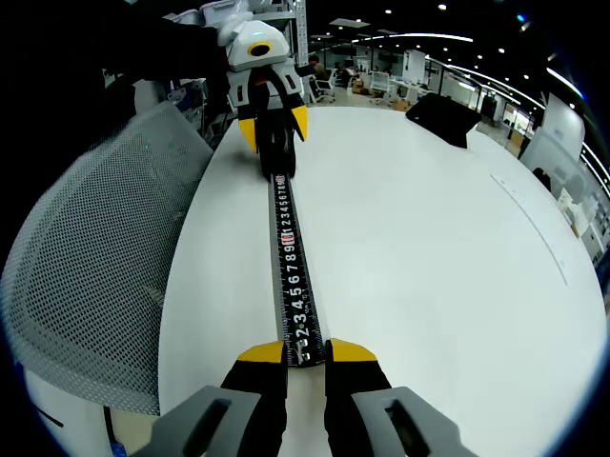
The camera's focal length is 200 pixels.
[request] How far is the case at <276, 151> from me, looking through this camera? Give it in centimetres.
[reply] 23.4 centimeters
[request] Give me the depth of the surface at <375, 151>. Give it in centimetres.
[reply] 28.5 centimeters
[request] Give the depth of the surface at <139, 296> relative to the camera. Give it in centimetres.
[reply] 14.0 centimeters
